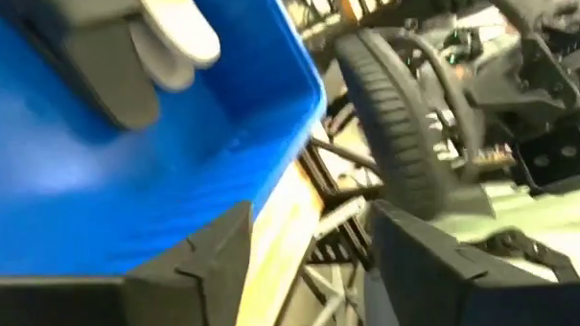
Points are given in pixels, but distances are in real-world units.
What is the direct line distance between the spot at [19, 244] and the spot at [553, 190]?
About 49.1 cm

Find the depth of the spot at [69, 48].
About 32.6 cm

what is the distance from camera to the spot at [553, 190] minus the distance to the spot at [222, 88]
About -33.7 cm

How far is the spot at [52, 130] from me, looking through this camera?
About 36.1 cm

